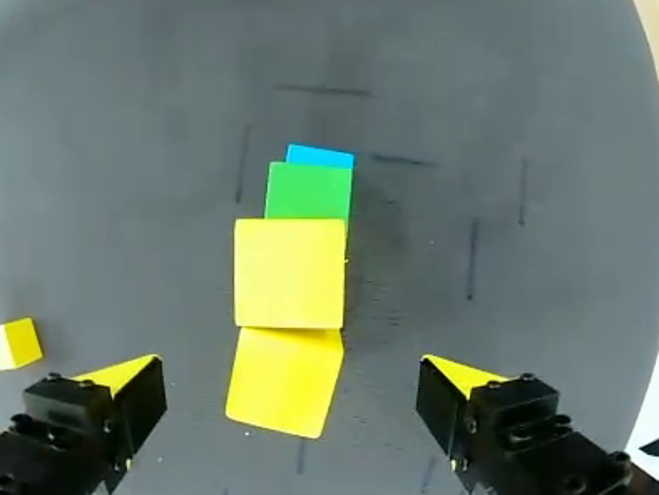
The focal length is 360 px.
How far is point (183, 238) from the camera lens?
182 millimetres

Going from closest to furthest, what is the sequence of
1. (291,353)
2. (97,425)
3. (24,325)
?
(97,425) → (291,353) → (24,325)

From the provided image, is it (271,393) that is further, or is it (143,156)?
(143,156)

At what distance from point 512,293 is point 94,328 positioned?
0.838ft

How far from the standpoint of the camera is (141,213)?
18.0 centimetres

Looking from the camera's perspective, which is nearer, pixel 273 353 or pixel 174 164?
pixel 273 353

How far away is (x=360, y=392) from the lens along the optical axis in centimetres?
18.8

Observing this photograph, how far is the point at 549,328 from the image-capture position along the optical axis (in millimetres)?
191

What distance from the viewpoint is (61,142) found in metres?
0.18

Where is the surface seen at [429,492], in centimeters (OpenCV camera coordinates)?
(7.1, 16.7, 19.2)

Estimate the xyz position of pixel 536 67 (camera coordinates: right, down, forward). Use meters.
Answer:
(0.143, -0.119, 0.187)

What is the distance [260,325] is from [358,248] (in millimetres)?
99

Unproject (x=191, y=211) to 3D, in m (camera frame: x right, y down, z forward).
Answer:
(-0.075, -0.019, 0.182)

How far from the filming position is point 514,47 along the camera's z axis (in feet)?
0.61

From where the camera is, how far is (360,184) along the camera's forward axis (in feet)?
0.61

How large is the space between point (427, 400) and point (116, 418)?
0.293ft

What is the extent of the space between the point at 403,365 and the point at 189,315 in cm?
12.3

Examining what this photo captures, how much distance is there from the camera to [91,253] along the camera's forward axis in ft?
0.59

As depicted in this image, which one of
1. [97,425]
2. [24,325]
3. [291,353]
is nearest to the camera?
[97,425]

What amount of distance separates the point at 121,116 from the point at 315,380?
0.19 metres

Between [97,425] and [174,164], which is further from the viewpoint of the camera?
[174,164]

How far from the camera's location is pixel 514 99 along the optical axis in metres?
0.19

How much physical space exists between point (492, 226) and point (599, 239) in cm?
9.3
